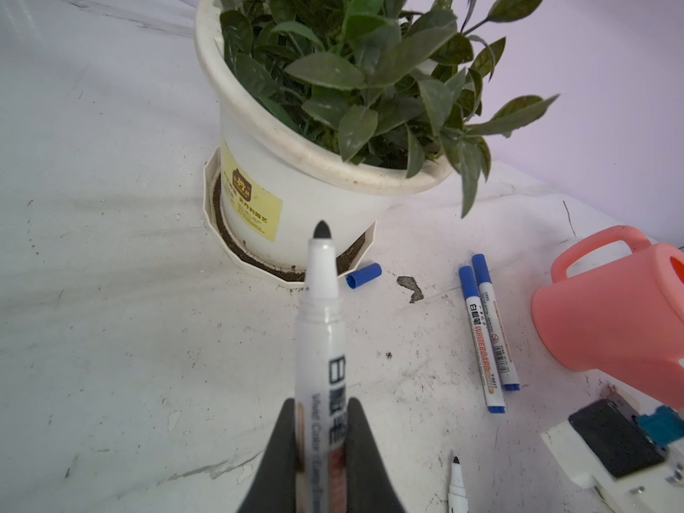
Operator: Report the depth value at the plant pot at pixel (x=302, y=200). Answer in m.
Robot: 0.164
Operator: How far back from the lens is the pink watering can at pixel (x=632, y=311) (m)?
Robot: 0.281
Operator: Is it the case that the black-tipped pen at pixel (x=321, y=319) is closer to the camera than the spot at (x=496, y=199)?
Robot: Yes
